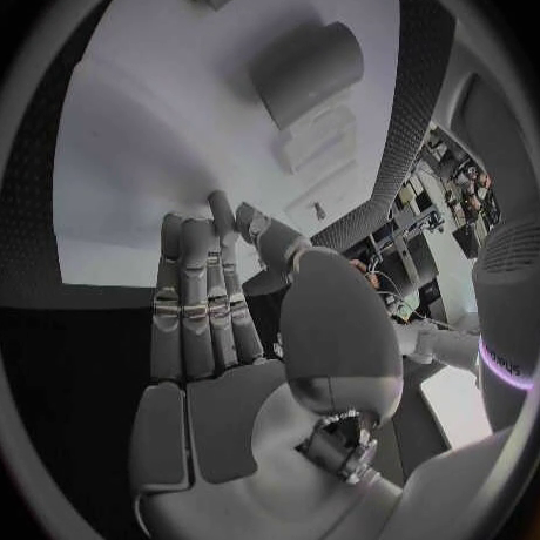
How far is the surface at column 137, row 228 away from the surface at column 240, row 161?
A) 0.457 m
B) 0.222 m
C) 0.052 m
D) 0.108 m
D) 0.108 m

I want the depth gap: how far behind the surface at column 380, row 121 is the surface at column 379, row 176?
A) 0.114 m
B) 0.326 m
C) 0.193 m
A) 0.114 m

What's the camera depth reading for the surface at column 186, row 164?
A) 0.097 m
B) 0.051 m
A) 0.097 m

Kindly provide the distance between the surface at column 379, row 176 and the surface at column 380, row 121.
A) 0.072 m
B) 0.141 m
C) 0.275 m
B) 0.141 m

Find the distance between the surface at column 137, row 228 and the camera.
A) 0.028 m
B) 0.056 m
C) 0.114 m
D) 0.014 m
C) 0.114 m

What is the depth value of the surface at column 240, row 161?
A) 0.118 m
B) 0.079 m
A) 0.118 m

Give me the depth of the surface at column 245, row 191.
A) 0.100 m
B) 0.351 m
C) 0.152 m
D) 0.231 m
C) 0.152 m

